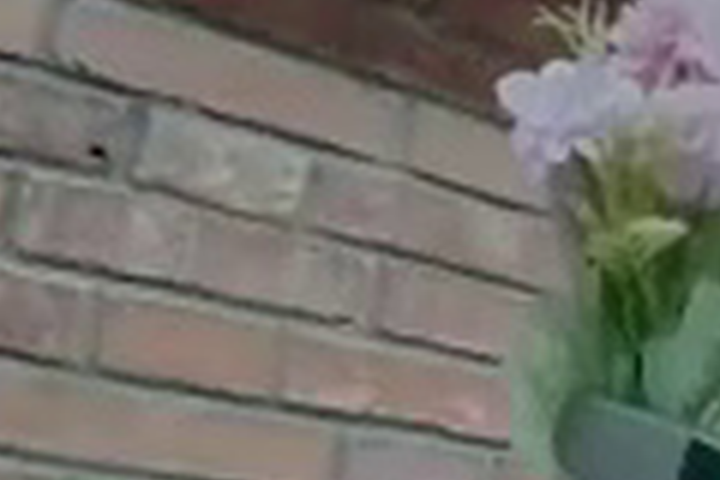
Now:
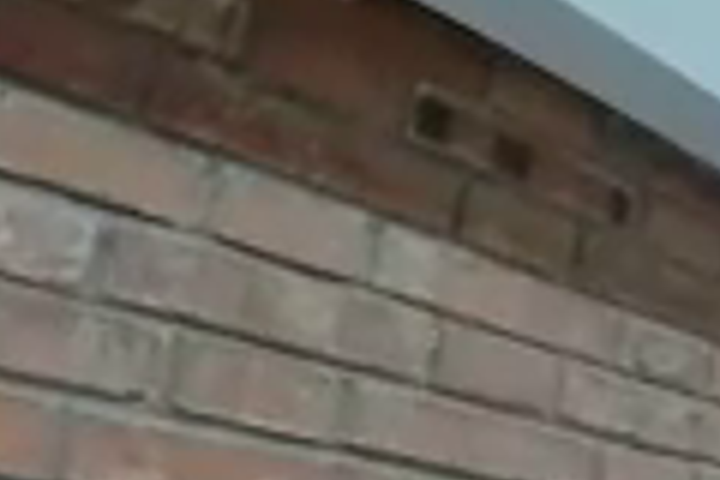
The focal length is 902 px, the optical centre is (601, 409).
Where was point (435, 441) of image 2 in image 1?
hidden
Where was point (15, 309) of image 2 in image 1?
[236, 240]
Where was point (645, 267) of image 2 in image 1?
out of view
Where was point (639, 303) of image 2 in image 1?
out of view
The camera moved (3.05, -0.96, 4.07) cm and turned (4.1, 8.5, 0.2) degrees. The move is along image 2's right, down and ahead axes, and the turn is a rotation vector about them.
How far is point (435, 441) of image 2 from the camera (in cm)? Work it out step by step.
Same point in image 1: hidden, so can't triangulate
Depth ≈ 66.3 cm
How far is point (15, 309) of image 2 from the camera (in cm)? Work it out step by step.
Same point in image 1: (236, 240)
Lens distortion: too large to triangulate
Depth ≈ 47.5 cm
